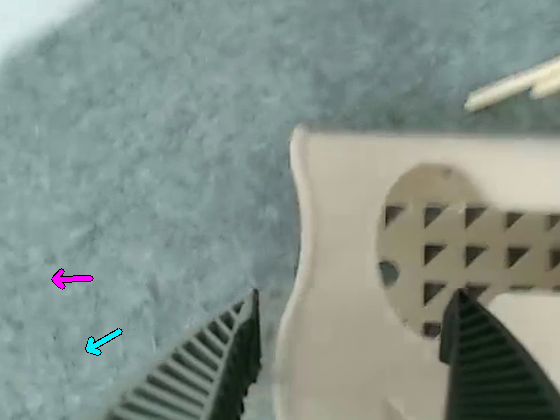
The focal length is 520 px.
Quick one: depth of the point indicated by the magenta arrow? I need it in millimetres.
223 mm.
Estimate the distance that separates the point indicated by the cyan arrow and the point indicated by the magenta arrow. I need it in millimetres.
33 mm.
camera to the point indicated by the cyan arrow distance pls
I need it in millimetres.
217 mm.
